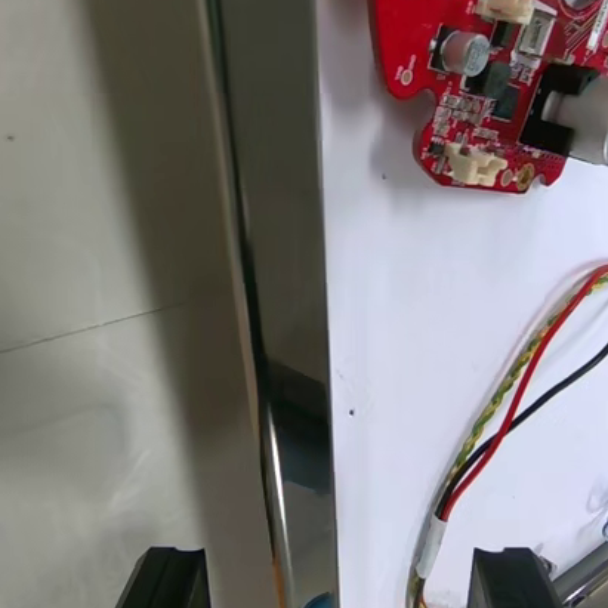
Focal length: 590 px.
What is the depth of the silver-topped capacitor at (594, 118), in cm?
10.9
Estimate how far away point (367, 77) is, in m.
0.105
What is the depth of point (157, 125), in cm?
8.8
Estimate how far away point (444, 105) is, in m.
0.099
